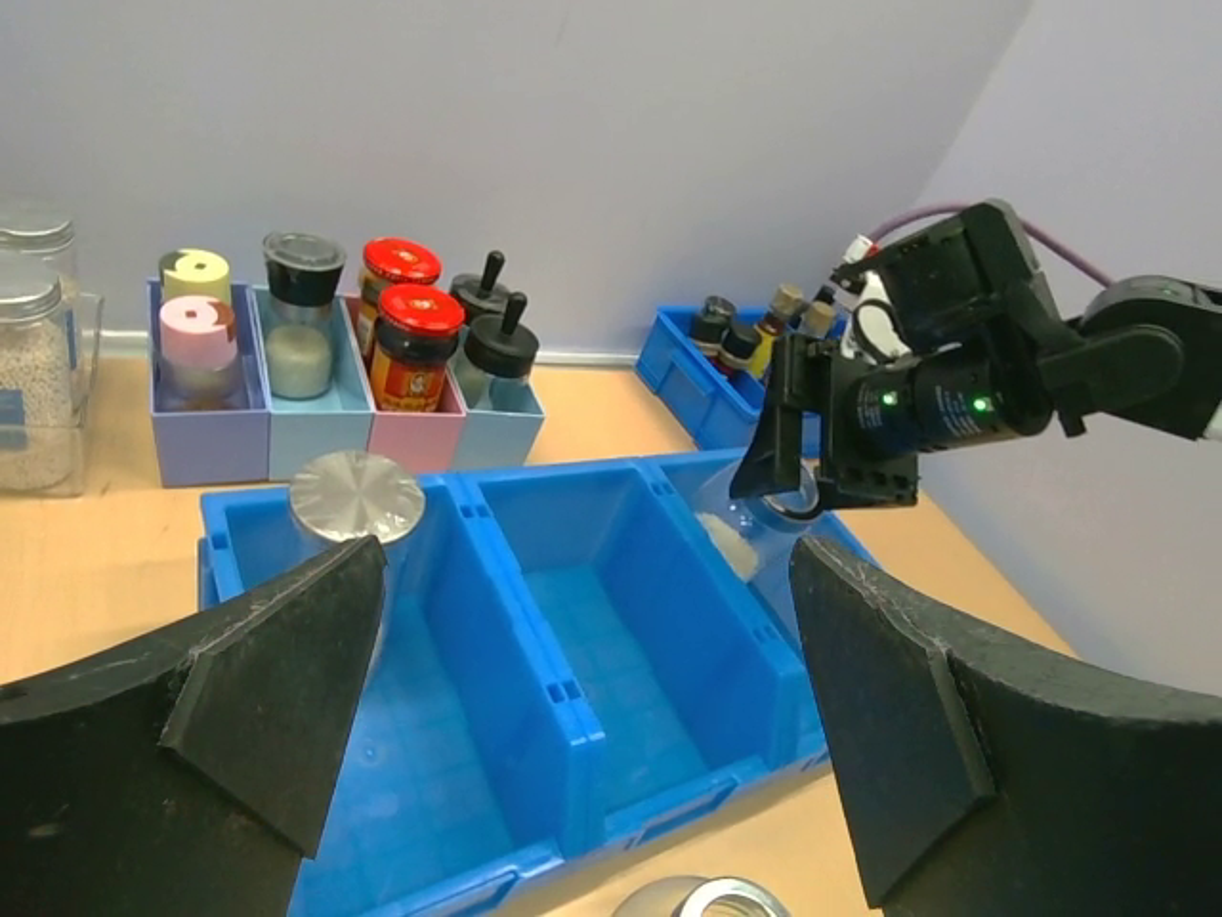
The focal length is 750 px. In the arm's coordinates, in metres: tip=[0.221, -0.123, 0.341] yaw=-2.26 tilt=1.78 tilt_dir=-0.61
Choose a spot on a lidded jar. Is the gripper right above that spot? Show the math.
Lidded jar: at (358, 501)
Spot straight below the gripper: below the picture
Offset right in the picture ≈ -0.071 m
Offset up in the picture ≈ 0.185 m
Picture right, in the arm's axes = (cos(yaw), sin(yaw)) = (cos(-2.26), sin(-2.26)) = (-0.636, -0.772)
Picture up, in the arm's axes = (-sin(yaw), cos(yaw)) = (0.772, -0.636)
Move = offset right · picture right + offset up · picture up = -0.071 · (-0.636, -0.772) + 0.185 · (0.772, -0.636) = (0.188, -0.063) m
Target = tip + move = (0.221, -0.123) + (0.188, -0.063) = (0.409, -0.186) m
Length of the move = √(0.188² + (-0.063)²) = 0.198 m
Lined up (within 0.02 m)? 0.198 ≥ 0.02, so no
